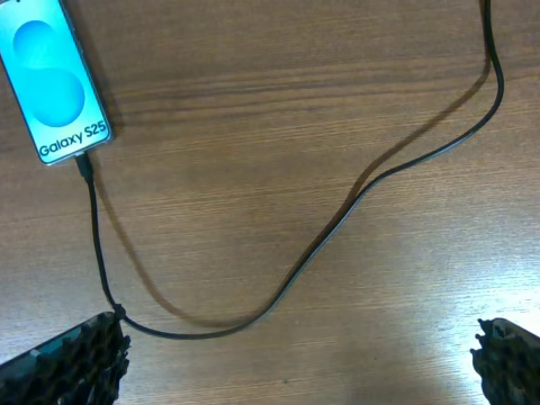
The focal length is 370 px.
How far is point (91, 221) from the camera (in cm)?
32.3
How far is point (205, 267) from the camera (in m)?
0.318
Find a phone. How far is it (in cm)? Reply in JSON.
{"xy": [28, 23], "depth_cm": 31.7}
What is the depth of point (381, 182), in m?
0.311
